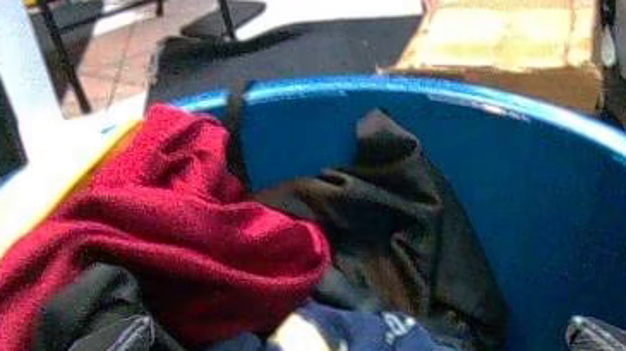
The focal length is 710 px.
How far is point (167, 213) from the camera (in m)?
0.243
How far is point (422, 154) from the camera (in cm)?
32.3
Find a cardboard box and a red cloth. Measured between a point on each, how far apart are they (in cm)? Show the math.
Cardboard box: pixel (511, 29), depth ≈ 108.0 cm
Red cloth: pixel (222, 264), depth ≈ 24.8 cm
Gap across the image ≈ 52.1 cm
Depth gap = 108.0 - 24.8 = 83.2 cm
Total distance = sqrt(gap across the image^2 + depth gap^2) = sqrt(52.1^2 + 83.2^2) = 98.2 cm
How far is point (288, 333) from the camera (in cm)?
23.5
